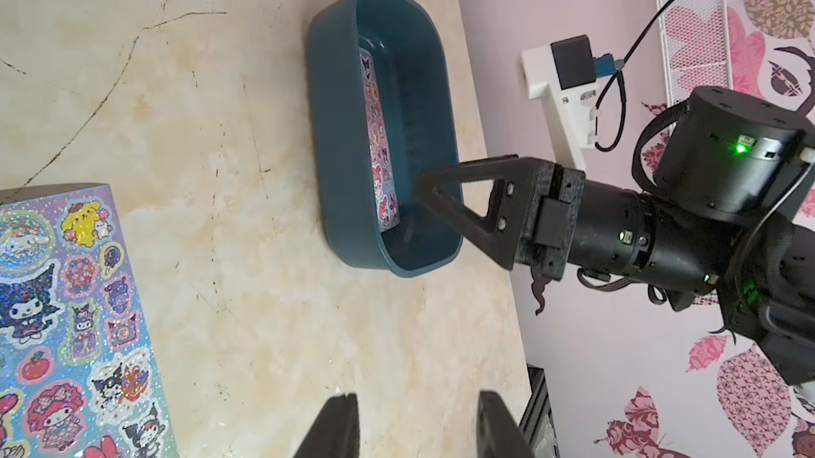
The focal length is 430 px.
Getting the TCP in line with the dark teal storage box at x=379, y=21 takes 1.1 inches left and 0.8 inches up.
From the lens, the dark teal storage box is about 17.3 inches away.
